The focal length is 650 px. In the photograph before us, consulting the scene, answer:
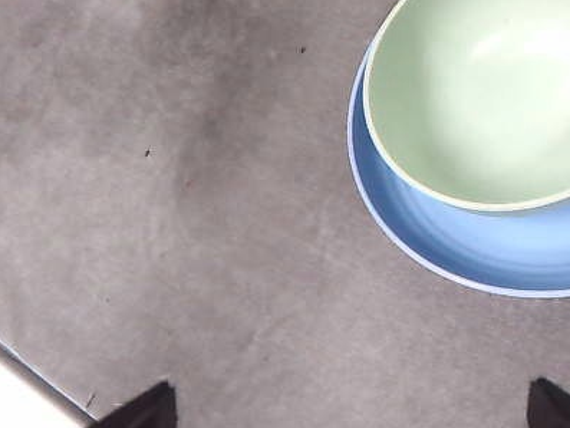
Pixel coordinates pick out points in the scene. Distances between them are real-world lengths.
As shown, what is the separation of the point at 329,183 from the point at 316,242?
3.6cm

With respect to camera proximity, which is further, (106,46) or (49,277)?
(106,46)

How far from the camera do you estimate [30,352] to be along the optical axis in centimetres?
42.6

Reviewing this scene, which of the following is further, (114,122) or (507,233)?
(114,122)

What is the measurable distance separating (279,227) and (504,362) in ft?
0.487

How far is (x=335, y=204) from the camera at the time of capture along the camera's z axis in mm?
366

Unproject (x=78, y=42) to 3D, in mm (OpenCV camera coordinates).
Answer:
(-153, -128, 511)

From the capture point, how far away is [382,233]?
1.139ft

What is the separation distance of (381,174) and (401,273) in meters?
0.054

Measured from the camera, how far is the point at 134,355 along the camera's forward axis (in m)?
0.390

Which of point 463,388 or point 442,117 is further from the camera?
point 442,117

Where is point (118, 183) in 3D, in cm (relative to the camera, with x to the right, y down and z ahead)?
(-10.9, -2.0, 44.3)

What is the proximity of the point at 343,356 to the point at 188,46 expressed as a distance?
0.809 feet

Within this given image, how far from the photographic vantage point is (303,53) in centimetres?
41.3

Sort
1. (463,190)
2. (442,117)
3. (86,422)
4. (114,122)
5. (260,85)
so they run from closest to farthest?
1. (463,190)
2. (442,117)
3. (86,422)
4. (260,85)
5. (114,122)

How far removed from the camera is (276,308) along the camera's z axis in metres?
0.359

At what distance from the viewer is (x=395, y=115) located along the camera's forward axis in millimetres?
332

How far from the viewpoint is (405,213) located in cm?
33.2

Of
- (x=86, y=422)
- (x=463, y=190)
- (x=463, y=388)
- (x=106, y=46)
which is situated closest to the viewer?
(x=463, y=388)

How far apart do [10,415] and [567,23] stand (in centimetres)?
39.1

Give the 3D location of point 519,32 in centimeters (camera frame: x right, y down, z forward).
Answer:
(12.5, -9.7, 34.1)

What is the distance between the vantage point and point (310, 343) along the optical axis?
0.342m

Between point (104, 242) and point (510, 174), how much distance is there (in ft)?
0.845
